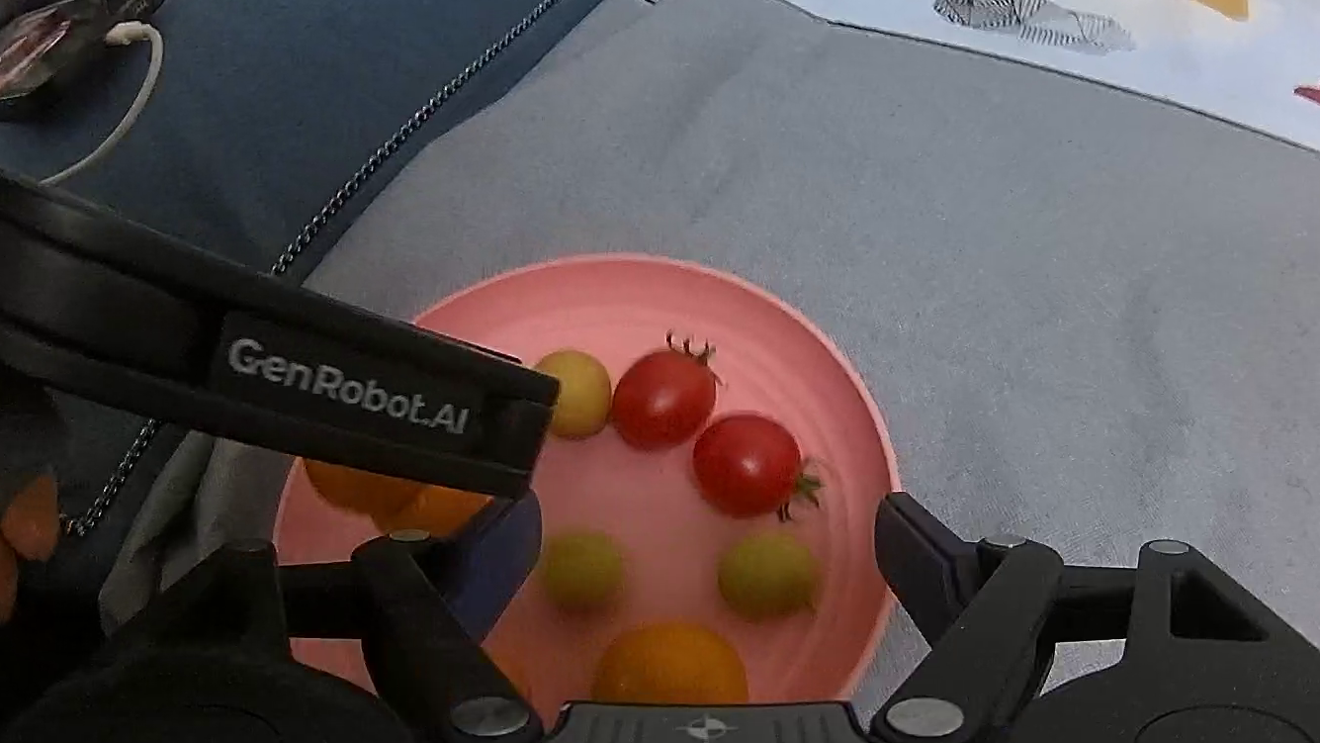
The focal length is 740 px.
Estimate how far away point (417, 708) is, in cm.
6.0
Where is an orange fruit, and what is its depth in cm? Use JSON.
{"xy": [668, 663], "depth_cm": 17.1}
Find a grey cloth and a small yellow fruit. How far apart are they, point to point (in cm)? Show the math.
Grey cloth: pixel (1113, 320), depth ≈ 26.0 cm
Small yellow fruit: pixel (580, 414), depth ≈ 24.1 cm
Offset in the image plane ≈ 20.3 cm
Depth offset = 26.0 - 24.1 = 1.9 cm
Distance = √(offset in the image plane² + depth offset²) = √(20.3² + 1.9²) = 20.4 cm
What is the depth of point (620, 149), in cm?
35.0
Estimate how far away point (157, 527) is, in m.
0.22
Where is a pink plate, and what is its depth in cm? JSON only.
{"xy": [608, 306], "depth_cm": 27.3}
